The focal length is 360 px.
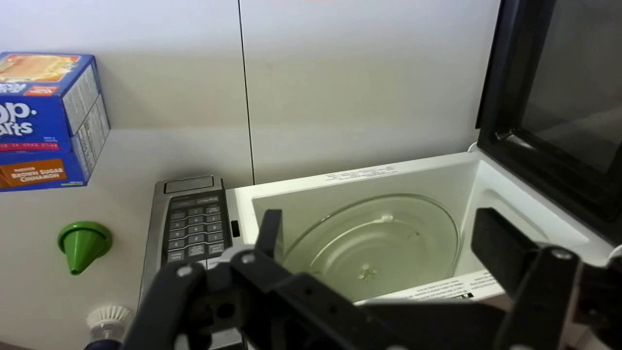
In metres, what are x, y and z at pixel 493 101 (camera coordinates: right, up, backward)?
(0.298, 0.126, -0.589)

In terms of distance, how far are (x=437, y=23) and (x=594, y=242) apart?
355 mm

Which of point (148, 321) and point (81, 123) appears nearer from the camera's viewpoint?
point (148, 321)

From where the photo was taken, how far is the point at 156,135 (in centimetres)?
49.1

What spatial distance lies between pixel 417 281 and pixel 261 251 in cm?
56.5

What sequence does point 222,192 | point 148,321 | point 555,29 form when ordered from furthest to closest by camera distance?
point 555,29 → point 222,192 → point 148,321

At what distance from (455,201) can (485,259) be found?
501 mm

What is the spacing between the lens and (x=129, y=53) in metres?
0.43

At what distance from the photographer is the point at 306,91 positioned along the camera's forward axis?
52.1 cm

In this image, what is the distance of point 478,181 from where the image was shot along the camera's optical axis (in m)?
0.60

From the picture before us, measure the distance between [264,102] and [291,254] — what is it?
23.0 centimetres

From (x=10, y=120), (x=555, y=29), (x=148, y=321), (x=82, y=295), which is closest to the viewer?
(x=148, y=321)

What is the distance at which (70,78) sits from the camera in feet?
1.14

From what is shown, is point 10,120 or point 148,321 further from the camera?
point 10,120

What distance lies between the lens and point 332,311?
0.08m

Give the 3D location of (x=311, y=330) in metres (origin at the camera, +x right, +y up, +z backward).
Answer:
(0.000, -0.036, -0.083)

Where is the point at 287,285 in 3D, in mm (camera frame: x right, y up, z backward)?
(-7, -28, -94)

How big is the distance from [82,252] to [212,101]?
282mm

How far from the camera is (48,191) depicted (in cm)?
48.9

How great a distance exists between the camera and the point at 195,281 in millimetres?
102

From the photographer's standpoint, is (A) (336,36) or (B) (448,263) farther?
(B) (448,263)

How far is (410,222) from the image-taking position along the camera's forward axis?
59.4 cm

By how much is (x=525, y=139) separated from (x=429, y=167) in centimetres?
17.4
